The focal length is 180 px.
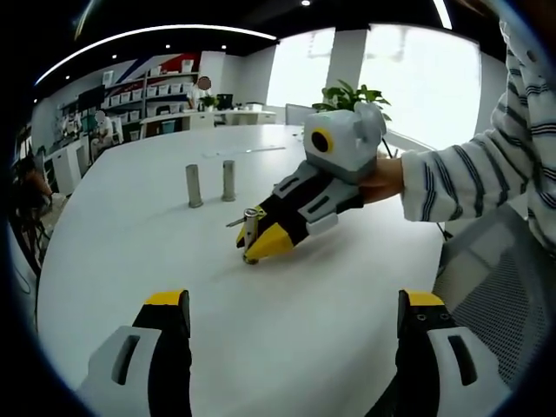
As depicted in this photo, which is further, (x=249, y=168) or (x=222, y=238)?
(x=249, y=168)

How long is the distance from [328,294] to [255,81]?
5.223 metres

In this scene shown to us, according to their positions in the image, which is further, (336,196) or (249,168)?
(249,168)

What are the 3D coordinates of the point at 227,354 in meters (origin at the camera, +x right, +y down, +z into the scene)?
(-0.050, 0.113, 0.107)

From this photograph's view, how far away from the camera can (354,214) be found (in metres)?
0.317

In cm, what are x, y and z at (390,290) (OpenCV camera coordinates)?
(12.0, 9.3, 18.2)

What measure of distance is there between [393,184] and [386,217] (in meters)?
0.135

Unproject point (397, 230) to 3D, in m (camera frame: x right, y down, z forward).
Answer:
(0.194, 0.033, 0.293)

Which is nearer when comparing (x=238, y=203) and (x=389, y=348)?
(x=389, y=348)

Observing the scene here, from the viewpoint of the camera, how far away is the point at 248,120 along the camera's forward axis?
10.411 feet

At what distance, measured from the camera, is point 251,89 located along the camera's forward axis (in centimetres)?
410.4

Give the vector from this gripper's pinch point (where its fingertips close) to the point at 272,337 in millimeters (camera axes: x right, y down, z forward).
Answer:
(-19, 47, 13)

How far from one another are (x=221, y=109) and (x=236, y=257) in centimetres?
376.8

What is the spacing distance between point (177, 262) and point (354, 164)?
0.214 metres

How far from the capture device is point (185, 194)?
295 millimetres

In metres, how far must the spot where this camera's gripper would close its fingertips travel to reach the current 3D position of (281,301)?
0.054

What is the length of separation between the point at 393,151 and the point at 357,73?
1.817 meters

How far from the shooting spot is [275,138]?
0.799 meters

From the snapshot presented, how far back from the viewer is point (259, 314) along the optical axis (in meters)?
0.146

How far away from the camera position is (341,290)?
0.180 meters

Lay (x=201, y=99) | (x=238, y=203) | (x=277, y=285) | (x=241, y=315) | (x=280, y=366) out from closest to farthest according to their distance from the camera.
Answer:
(x=280, y=366), (x=241, y=315), (x=277, y=285), (x=238, y=203), (x=201, y=99)

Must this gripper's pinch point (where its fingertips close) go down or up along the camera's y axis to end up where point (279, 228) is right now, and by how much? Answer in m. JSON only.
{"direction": "up", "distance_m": 0.043}

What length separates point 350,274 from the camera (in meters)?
0.199

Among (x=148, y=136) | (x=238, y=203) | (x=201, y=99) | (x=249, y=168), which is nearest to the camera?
(x=238, y=203)

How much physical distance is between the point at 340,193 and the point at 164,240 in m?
0.221

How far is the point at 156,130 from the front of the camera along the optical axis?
11.241 feet

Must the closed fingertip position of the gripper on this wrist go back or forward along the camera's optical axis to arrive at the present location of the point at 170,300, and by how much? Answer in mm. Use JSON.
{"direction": "back", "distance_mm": 37}
